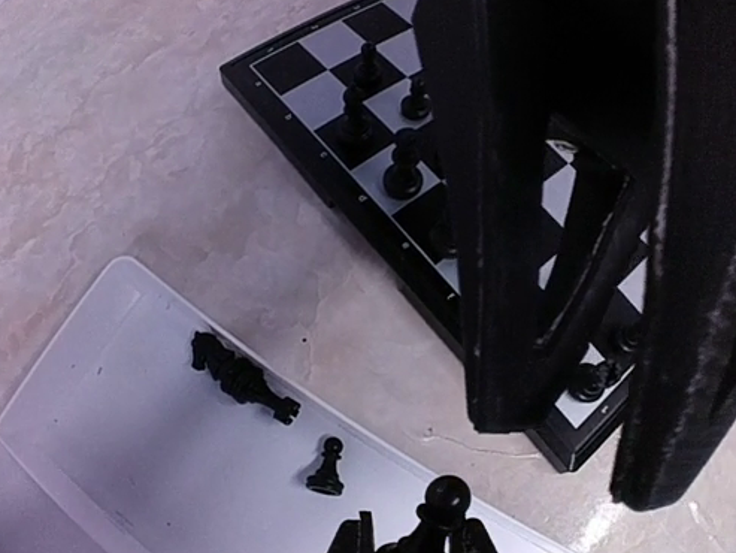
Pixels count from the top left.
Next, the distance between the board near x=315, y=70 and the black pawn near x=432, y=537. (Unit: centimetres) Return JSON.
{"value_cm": 25.6}
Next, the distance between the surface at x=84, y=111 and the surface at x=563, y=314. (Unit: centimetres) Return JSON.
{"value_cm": 31.5}
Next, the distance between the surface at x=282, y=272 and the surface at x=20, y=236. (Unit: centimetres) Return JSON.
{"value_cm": 16.2}
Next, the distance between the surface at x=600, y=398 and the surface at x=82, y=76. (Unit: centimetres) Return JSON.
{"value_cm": 36.2}
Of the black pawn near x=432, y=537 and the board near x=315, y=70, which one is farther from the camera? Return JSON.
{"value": "board"}
